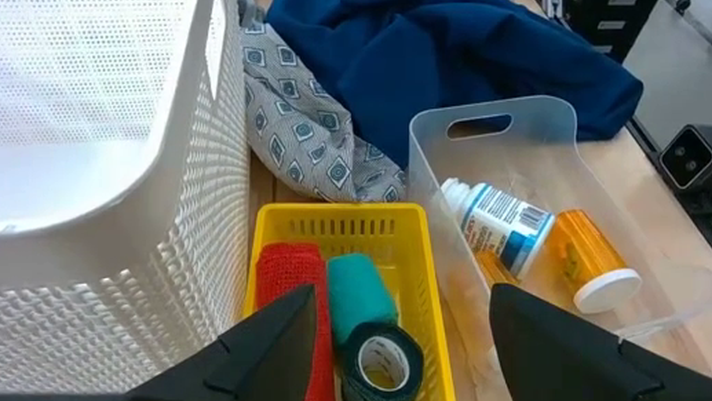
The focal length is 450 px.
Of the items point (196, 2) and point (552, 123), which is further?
point (552, 123)

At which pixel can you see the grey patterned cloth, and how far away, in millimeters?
(300, 121), 335 millimeters

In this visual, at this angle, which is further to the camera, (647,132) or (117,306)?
(647,132)

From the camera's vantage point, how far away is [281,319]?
3.23 inches

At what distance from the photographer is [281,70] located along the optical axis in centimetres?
35.9

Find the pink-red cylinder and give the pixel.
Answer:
(322,360)

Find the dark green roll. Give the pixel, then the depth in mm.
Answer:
(380,368), 253 mm

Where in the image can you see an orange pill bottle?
(590, 256)

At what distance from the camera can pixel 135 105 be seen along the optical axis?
1.240ft

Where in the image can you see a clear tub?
(548, 121)

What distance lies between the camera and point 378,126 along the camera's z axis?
37.4 cm

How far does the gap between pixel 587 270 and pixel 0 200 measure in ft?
1.471

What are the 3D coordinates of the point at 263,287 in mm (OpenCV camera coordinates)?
(-53, 50, 257)

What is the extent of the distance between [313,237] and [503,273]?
0.141 metres

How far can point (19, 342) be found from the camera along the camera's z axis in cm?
11.5

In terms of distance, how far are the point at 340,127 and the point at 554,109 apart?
194mm

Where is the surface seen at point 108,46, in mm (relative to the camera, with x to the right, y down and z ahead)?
(-186, -115, 343)

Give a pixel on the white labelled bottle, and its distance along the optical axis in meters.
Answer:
(500, 228), 0.317 meters

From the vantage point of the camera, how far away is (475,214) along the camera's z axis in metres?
0.324

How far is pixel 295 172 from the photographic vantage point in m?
0.322

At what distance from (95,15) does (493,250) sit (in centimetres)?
33.3

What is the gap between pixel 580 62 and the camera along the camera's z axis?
1.390ft
